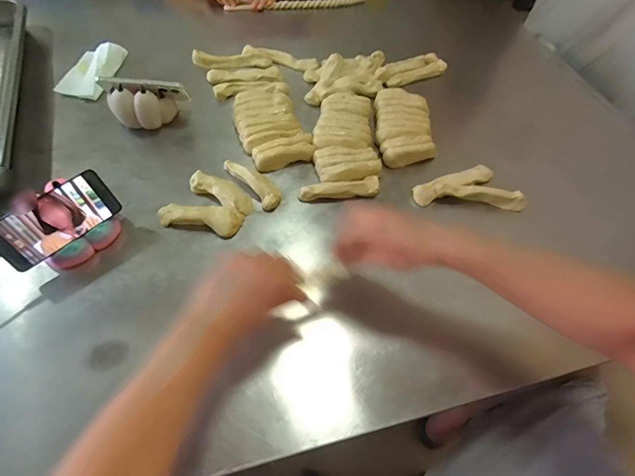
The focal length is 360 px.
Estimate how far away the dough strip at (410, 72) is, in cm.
89.4
